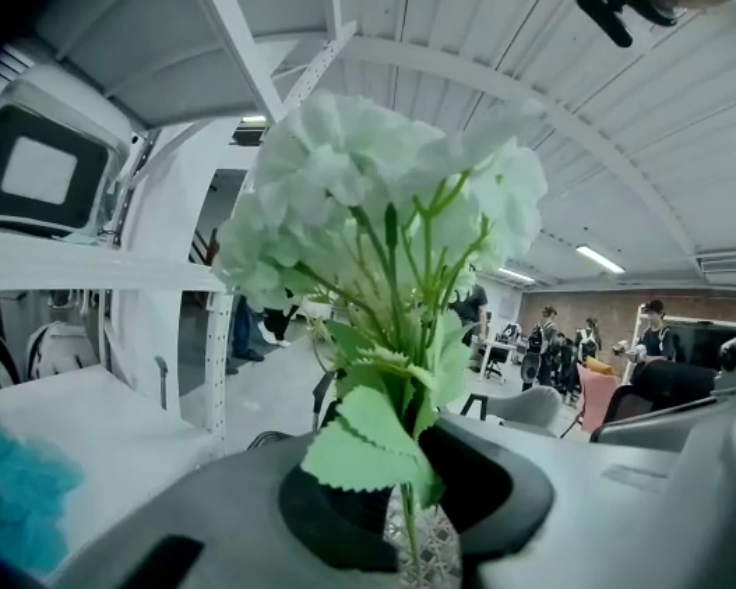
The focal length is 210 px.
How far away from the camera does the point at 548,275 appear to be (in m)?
4.022

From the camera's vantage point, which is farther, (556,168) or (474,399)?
(556,168)

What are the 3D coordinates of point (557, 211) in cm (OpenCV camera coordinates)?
(267.7, -129.5, 224.3)

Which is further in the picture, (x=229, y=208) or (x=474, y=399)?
(x=229, y=208)

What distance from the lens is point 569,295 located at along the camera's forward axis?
12.806ft

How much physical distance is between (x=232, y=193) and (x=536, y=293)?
24.225ft

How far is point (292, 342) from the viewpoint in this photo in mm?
2730

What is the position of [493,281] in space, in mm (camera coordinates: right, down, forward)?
(2885, -353, 4350)

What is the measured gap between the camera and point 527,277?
13.286 ft

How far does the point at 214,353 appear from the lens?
1.480 feet

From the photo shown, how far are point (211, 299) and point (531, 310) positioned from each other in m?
6.252

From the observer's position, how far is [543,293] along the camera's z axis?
440.2 cm

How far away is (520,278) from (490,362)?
7.000 ft

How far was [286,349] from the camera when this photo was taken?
256.9 centimetres

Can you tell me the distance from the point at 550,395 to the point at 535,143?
89.38 inches

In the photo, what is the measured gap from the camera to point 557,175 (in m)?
1.665

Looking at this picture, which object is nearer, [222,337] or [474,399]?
[222,337]
